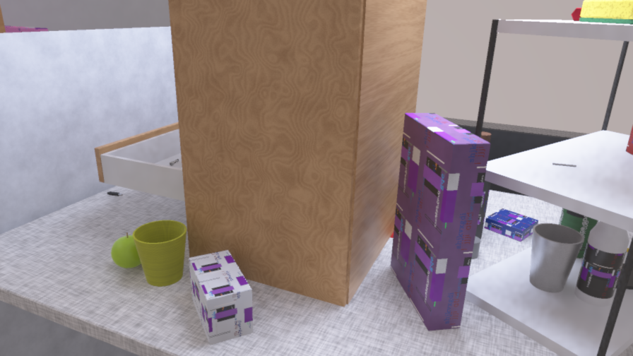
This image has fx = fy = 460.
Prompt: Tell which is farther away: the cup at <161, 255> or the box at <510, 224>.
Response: The box

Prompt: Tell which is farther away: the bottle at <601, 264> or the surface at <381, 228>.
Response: The surface at <381, 228>

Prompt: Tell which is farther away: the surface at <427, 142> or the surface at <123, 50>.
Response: The surface at <123, 50>

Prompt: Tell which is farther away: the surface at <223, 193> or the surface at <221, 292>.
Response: The surface at <223, 193>

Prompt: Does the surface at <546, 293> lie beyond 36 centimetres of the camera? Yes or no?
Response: Yes

